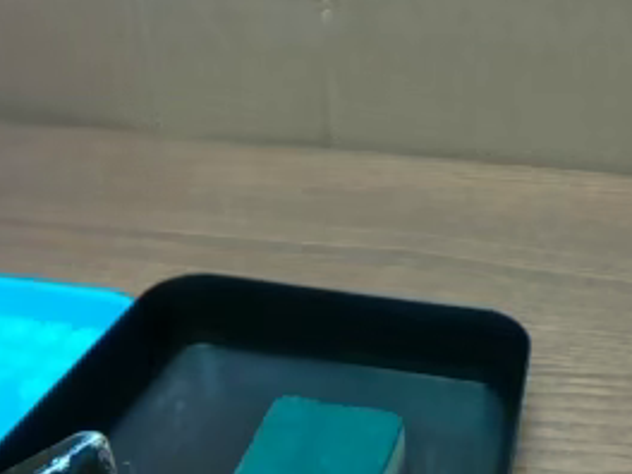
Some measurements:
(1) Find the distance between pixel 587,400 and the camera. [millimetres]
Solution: 366 mm from the camera.
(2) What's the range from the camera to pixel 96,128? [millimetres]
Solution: The depth is 701 mm.
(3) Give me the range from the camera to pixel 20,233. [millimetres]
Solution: The camera is 544 mm from pixel 20,233.
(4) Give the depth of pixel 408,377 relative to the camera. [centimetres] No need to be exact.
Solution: Close to 39 cm.
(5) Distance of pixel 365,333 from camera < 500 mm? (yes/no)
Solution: yes
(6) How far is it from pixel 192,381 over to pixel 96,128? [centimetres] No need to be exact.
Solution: My estimate is 36 cm.
